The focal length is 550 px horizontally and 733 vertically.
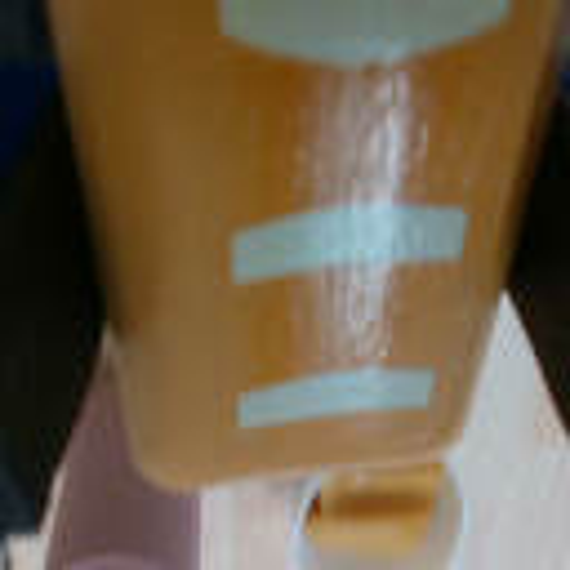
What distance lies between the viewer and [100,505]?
10.95 inches

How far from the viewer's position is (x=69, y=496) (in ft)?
0.95

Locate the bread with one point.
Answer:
[313, 224]

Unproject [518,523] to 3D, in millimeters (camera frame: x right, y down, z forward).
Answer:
(178, 137, 424)

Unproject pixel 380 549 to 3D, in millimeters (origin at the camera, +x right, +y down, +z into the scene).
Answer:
(62, 130, 362)

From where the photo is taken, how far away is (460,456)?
0.39m

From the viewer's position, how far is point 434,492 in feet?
1.13

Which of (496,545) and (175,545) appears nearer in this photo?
(175,545)

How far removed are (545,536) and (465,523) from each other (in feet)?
0.45

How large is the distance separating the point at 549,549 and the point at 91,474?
1.165ft

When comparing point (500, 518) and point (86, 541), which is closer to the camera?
point (86, 541)

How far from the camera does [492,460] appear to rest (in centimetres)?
39.4

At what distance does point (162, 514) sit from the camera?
28.0 centimetres

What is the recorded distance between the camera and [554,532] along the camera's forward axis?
0.43 metres

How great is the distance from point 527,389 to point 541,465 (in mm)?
59

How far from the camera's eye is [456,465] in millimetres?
389

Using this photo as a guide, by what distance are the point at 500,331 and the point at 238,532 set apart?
20.8cm
